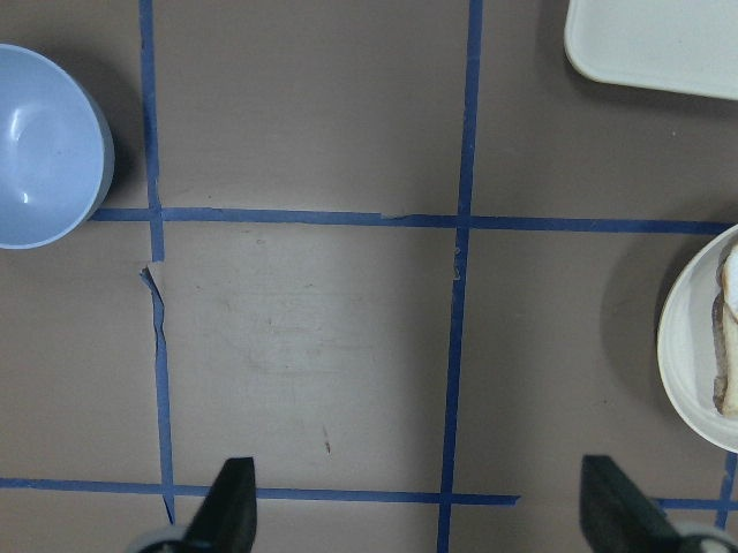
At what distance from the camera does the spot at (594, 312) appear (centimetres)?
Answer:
43.5cm
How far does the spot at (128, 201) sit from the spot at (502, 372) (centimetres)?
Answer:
33.2cm
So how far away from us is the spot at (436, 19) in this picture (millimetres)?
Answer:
394mm
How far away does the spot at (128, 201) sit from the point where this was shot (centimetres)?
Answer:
42.1cm
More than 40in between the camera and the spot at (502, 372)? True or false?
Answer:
false
